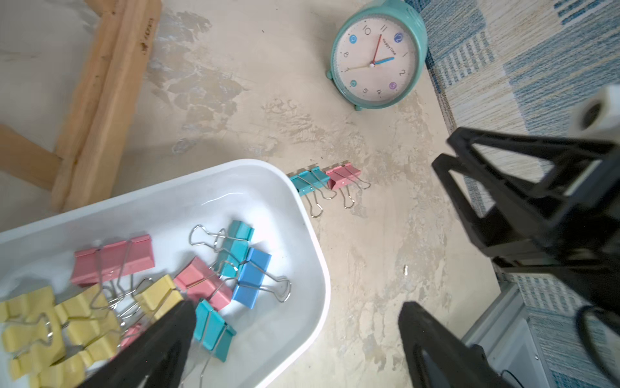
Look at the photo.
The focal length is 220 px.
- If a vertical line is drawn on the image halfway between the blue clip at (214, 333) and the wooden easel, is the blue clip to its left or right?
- right
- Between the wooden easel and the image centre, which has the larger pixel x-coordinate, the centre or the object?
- the centre
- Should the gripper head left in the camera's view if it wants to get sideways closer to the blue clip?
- yes
